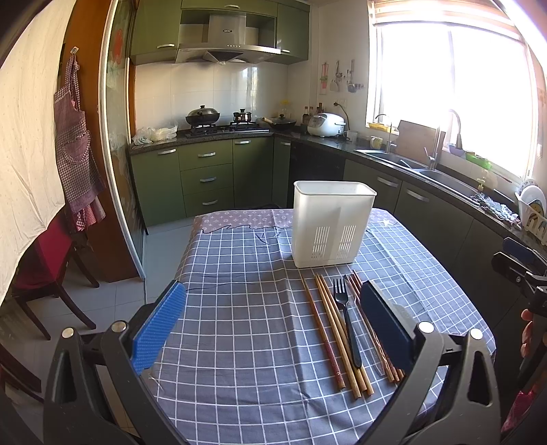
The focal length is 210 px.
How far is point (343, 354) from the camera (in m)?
0.25
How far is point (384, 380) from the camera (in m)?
0.21
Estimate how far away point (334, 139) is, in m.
1.61
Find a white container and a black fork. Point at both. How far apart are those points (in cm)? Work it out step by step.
White container: at (331, 211), depth ≈ 34.9 cm
Black fork: at (338, 286), depth ≈ 37.7 cm
Gap across the image ≈ 14.4 cm
Depth gap = 37.7 − 34.9 = 2.8 cm
Total distance = √(gap across the image² + depth gap²) = √(14.4² + 2.8²) = 14.7 cm
